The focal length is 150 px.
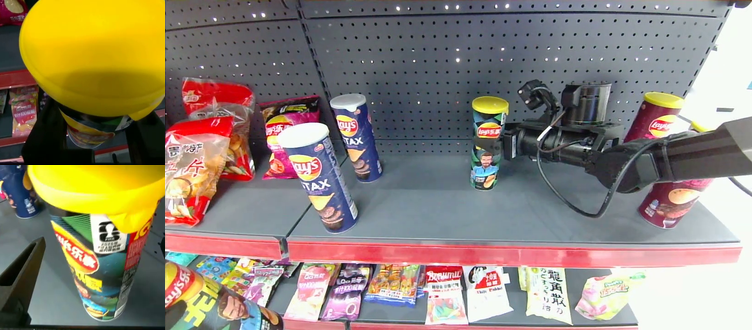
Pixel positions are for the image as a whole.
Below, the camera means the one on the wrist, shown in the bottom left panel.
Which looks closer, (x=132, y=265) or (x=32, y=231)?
(x=132, y=265)

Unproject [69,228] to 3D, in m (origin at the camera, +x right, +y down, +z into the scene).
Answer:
(-0.006, -0.009, 0.072)

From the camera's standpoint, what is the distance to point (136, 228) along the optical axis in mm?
64

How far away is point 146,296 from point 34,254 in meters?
0.19

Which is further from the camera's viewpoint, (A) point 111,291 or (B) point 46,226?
(B) point 46,226

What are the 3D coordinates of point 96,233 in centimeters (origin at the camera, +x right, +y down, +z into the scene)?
(0.6, -0.6, 6.6)

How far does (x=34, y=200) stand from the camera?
34.7cm

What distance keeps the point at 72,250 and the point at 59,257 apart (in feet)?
0.66

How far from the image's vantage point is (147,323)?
0.20m

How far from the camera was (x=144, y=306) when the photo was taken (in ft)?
0.71

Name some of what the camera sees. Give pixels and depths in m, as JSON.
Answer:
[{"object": "teal chips can", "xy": [100, 270], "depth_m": 0.095}]

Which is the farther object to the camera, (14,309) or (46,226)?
(46,226)

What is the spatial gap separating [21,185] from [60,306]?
0.24 meters

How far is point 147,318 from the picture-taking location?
0.678 ft

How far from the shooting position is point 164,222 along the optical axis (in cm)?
21.9

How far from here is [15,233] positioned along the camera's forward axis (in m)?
0.34

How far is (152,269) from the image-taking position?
25.2cm

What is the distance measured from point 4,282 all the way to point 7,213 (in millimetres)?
357
